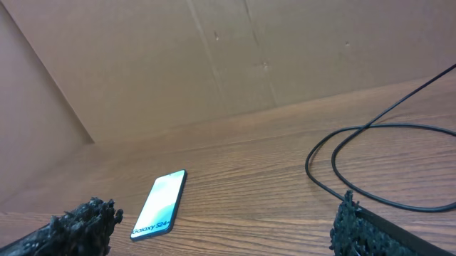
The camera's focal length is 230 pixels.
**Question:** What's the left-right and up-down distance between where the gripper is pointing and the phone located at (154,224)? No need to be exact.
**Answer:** left: 0.12 m / down: 0.24 m

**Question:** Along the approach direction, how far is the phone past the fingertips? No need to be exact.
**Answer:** approx. 0.21 m

